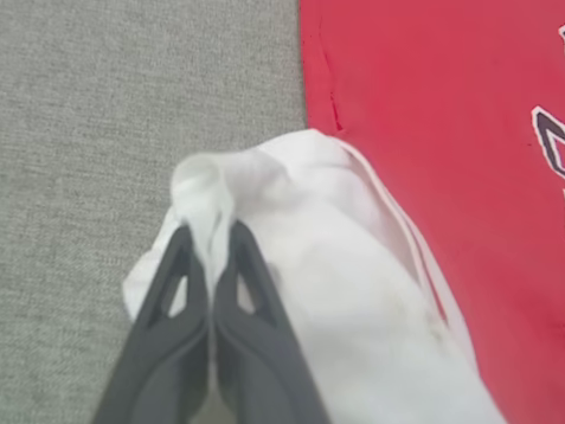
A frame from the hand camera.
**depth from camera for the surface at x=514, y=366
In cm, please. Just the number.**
18.2

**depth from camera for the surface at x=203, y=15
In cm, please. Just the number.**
24.7

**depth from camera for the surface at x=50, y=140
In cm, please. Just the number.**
18.7

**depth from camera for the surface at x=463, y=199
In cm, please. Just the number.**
22.1

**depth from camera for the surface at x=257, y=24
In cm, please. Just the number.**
25.3

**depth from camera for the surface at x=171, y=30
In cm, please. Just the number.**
23.6

